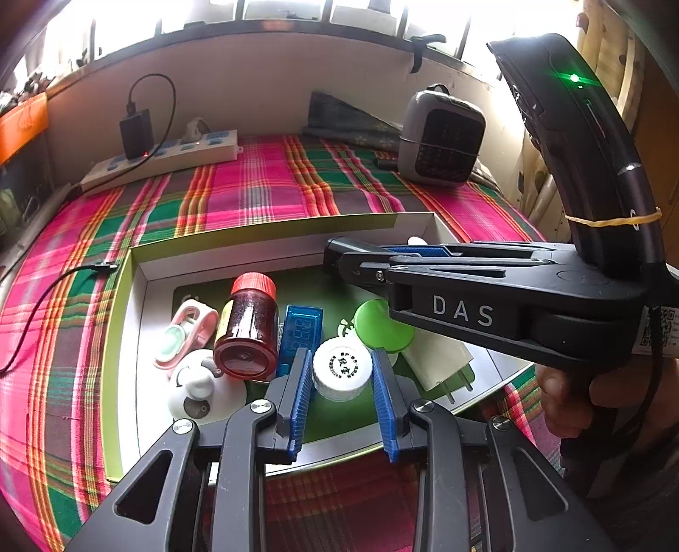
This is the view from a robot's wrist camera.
The spot at pixel <468, 427> is at a depth of 6.9 cm.
The estimated depth of the spot at pixel <382, 229> from the camera is 20.4 cm.
In camera coordinates, the spot at pixel <332, 485> has a depth of 10.5 cm.
The picture puts the spot at pixel <490, 411> at a depth of 14.0 cm.
The distance from the camera to the spot at pixel <243, 118> is 35.2 cm.
The segment joining the spot at pixel <468, 427> and the spot at pixel <258, 393> has a length of 10.5 cm.
The spot at pixel <205, 370> and the spot at pixel <332, 485> sit about 8.6 cm from each other.
The distance between the lens and the spot at pixel <205, 370> is 11.0 cm.
